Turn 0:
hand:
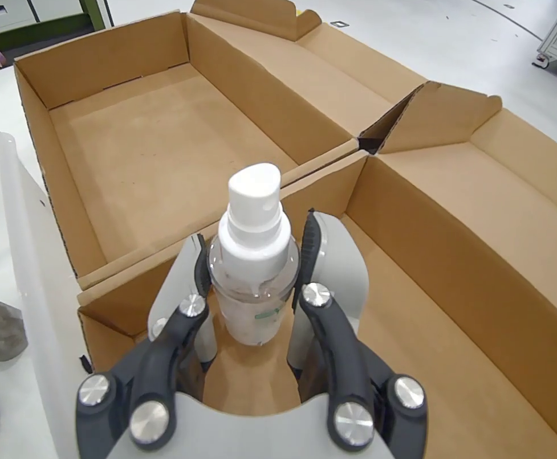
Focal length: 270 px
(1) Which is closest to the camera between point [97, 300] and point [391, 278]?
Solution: point [97, 300]
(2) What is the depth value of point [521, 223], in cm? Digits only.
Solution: 20.0
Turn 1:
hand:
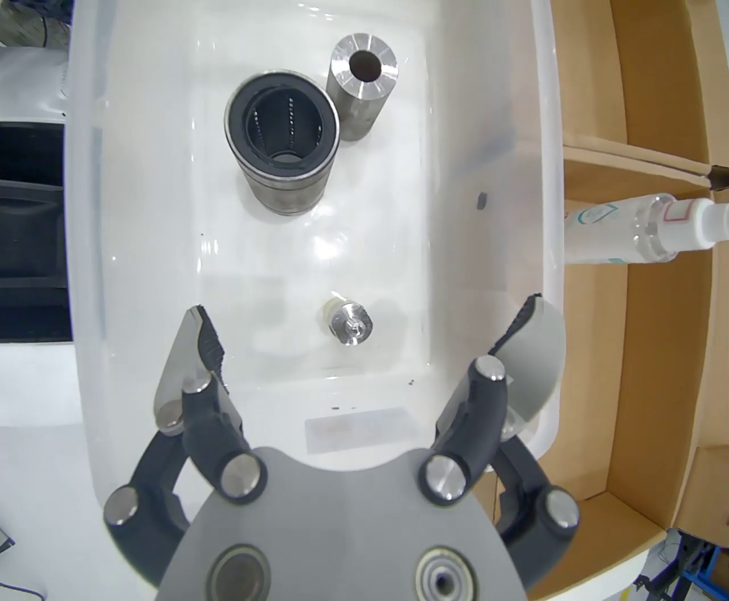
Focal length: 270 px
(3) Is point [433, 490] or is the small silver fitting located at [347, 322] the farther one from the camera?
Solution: small silver fitting located at [347, 322]
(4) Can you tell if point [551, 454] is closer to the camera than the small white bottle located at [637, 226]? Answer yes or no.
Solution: No.
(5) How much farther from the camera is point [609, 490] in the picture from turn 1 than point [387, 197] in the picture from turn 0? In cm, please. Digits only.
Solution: 6.2
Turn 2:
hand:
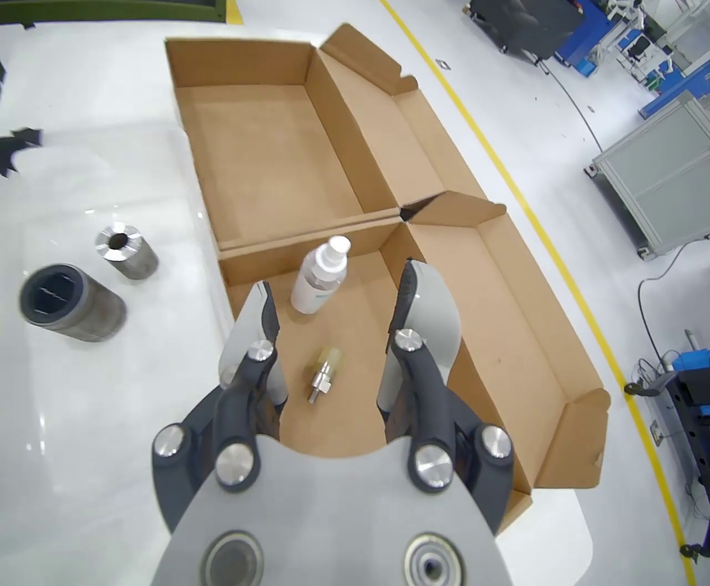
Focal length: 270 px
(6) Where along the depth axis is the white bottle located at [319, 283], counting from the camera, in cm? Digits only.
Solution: 22.8
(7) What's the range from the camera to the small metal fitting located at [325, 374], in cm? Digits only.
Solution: 27.9
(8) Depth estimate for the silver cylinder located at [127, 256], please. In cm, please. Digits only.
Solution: 23.3
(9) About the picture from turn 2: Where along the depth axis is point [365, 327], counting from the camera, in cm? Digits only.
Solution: 32.3
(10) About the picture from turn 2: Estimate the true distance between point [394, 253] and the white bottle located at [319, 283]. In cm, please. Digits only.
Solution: 14.7
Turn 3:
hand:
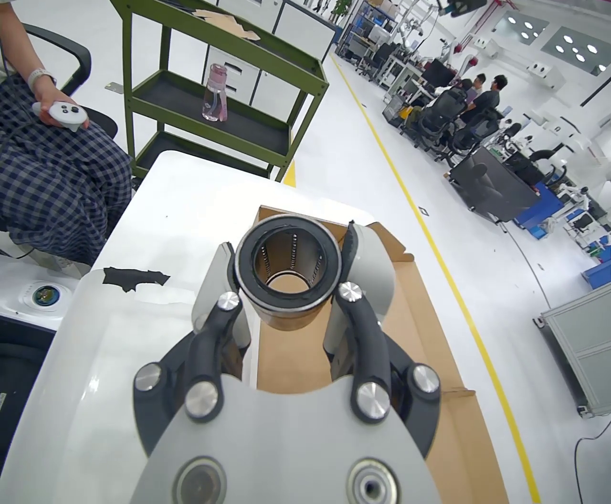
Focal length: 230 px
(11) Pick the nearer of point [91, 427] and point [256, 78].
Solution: point [91, 427]
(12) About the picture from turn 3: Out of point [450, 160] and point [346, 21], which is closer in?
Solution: point [450, 160]
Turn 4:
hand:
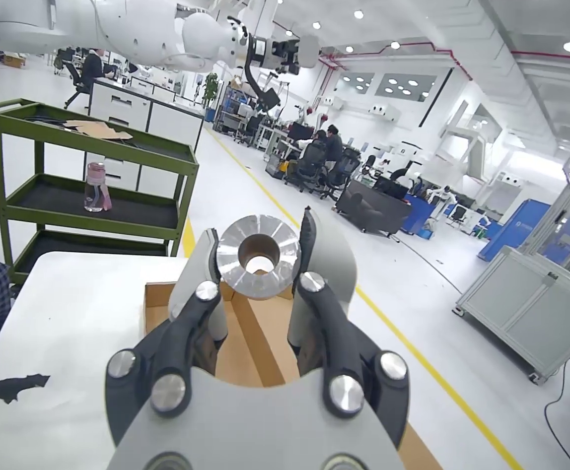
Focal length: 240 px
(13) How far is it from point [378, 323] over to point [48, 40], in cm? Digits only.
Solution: 193.8
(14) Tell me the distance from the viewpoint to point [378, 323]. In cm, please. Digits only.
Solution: 167.0
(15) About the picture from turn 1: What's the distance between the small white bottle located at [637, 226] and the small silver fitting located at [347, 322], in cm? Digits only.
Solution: 17.2
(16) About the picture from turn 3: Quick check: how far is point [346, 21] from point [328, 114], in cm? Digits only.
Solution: 333.0
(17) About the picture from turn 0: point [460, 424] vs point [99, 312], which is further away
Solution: point [460, 424]
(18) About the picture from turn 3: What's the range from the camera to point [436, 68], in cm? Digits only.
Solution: 299.7
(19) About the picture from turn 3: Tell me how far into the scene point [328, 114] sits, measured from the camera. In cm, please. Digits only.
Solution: 259.1
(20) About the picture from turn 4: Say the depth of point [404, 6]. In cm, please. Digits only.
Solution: 297.4
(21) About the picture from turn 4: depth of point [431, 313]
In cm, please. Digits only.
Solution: 205.9
